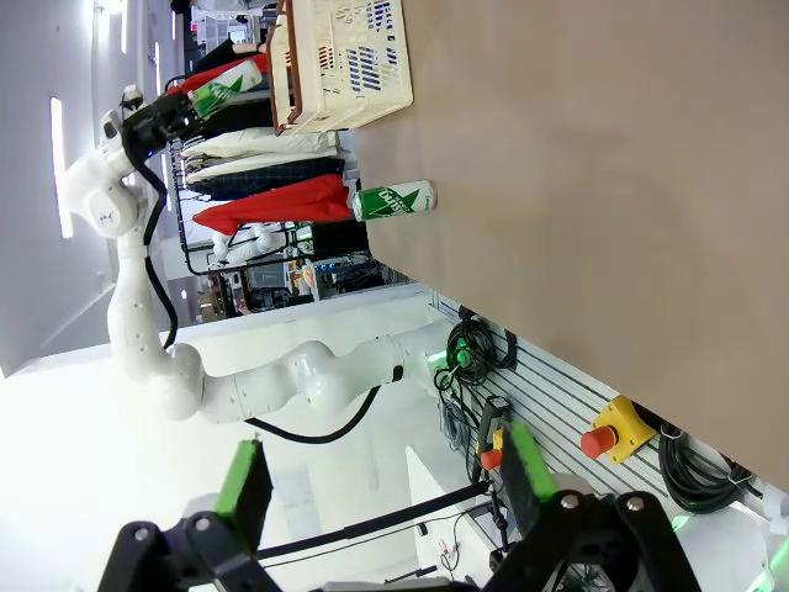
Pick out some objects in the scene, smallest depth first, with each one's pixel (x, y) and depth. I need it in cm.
1. red emergency stop button: [594, 443], 51.5 cm
2. cream plastic basket: [334, 64], 65.7 cm
3. red emergency stop button: [491, 459], 81.6 cm
4. red garment: [195, 82], 174.5 cm
5. white garment: [248, 142], 181.5 cm
6. white garment: [255, 162], 184.9 cm
7. dark plaid shirt: [239, 185], 198.3 cm
8. red garment: [322, 199], 201.1 cm

